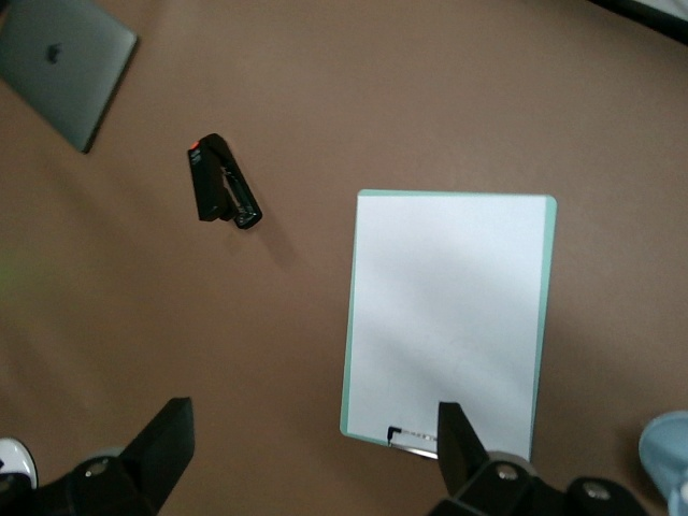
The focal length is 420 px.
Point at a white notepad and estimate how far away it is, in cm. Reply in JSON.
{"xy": [449, 274], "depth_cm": 47.5}
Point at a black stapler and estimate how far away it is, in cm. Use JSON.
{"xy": [211, 160], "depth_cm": 52.9}
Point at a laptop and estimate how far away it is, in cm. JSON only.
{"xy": [66, 51], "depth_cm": 68.9}
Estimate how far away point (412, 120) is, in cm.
49.0
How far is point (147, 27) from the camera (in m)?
0.636
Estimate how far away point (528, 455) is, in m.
0.446
